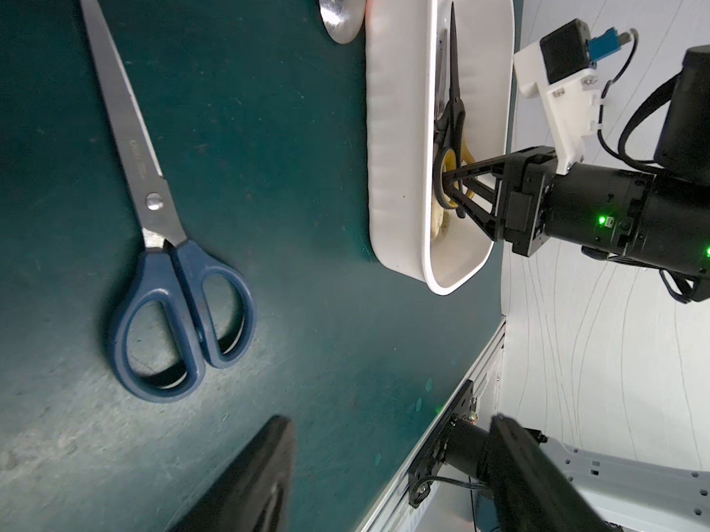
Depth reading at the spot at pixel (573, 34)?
19 cm

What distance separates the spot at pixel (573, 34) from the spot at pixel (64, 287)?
30 cm

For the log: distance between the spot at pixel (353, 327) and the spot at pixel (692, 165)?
24 cm

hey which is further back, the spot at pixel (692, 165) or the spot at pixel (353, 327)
The spot at pixel (353, 327)

